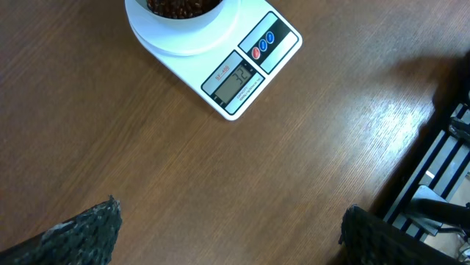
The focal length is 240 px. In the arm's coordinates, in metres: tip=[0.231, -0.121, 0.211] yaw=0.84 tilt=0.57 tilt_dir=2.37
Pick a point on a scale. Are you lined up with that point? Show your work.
Scale: at (242, 70)
Spot straight below the gripper: (230, 177)
Gap right in the picture: about 0.015 m
Gap up in the picture: about 0.139 m
Picture right, in the arm's axes = (cos(yaw), sin(yaw)) = (cos(0.84), sin(0.84)) = (0.667, 0.745)
Picture up, in the arm's axes = (-sin(yaw), cos(yaw)) = (-0.745, 0.667)
Move = gap right * picture right + gap up * picture up = 0.015 * (0.667, 0.745) + 0.139 * (-0.745, 0.667) = (-0.094, 0.104) m
Target = tip + move = (0.231, -0.121) + (-0.094, 0.104) = (0.137, -0.017) m
Distance to move = sqrt((-0.094)^2 + 0.104^2) = 0.140 m
Lined up (within 0.02 m)? 0.140 >= 0.02, so no
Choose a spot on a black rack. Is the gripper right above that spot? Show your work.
Black rack: at (440, 177)
Spot straight below the gripper: (230, 177)
Gap right in the picture: about 0.278 m
Gap up in the picture: about 0.002 m
Picture right, in the arm's axes = (cos(yaw), sin(yaw)) = (cos(0.84), sin(0.84)) = (0.667, 0.745)
Picture up, in the arm's axes = (-sin(yaw), cos(yaw)) = (-0.745, 0.667)
Move = gap right * picture right + gap up * picture up = 0.278 * (0.667, 0.745) + 0.002 * (-0.745, 0.667) = (0.184, 0.208) m
Target = tip + move = (0.231, -0.121) + (0.184, 0.208) = (0.415, 0.087) m
Distance to move = sqrt(0.184^2 + 0.208^2) = 0.278 m
Lined up (within 0.02 m)? 0.278 >= 0.02, so no
